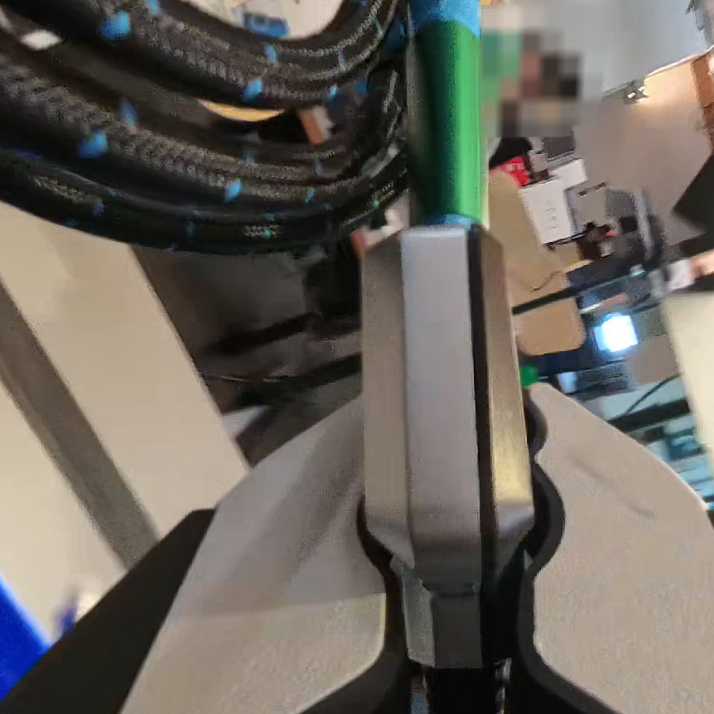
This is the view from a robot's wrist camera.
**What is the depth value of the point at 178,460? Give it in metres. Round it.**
approximately 0.59 m

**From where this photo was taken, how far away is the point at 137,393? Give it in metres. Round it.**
approximately 0.58 m

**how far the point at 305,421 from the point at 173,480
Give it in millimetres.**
approximately 1961 mm

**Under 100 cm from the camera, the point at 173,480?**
yes

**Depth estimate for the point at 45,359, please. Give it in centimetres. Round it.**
approximately 52 cm

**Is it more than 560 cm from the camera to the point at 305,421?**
no

